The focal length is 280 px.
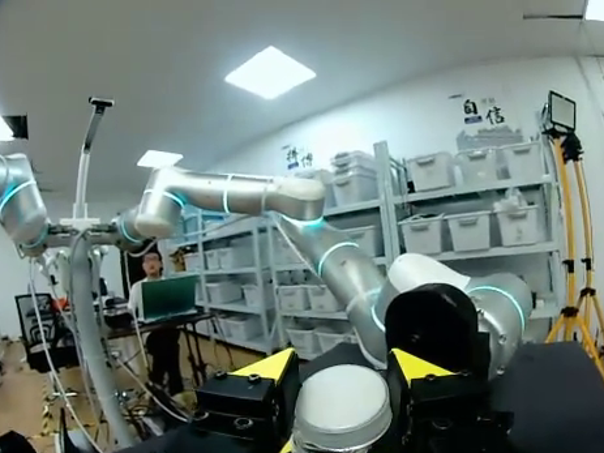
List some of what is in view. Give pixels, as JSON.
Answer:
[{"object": "cap", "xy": [339, 415]}]

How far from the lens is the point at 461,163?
5.097 feet

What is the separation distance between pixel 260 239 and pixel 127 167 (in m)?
2.984

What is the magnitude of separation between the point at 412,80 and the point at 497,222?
62.51 inches

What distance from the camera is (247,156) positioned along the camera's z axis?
370.1 centimetres

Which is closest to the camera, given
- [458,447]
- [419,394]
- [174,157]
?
[458,447]

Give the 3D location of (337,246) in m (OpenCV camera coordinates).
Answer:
(0.067, 0.037, 0.525)

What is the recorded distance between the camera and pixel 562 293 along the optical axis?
118.5 centimetres

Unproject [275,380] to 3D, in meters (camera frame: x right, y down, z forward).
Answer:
(-0.012, 0.059, 0.095)

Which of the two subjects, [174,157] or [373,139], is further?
[174,157]

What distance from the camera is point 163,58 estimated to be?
69.09 inches

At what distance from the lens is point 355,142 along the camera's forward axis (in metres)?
2.579

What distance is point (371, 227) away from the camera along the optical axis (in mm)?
1859

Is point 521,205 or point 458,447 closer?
point 458,447

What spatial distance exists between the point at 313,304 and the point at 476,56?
2.535 metres

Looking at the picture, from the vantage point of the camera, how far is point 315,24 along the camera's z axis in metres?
1.591

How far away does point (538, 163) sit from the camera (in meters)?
1.182

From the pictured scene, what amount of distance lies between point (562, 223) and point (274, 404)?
1.812 metres
